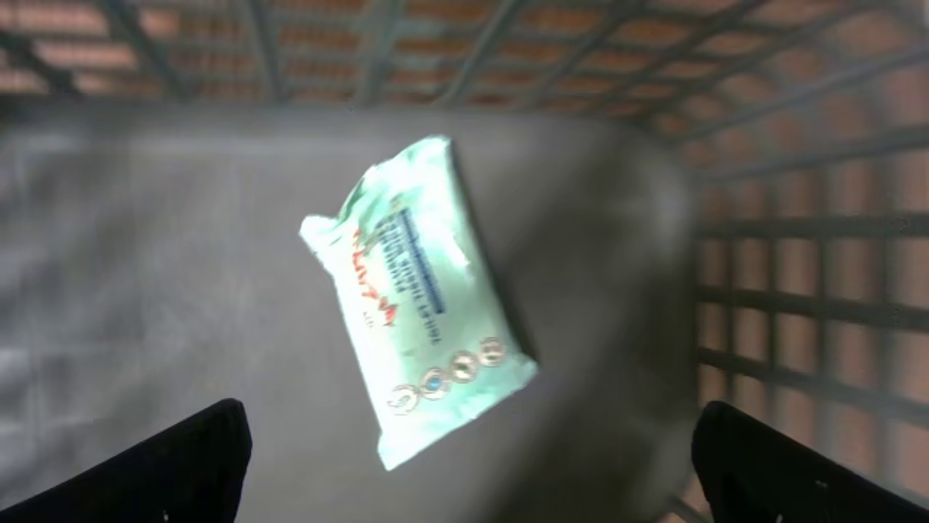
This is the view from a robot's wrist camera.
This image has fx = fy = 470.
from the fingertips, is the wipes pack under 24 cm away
yes

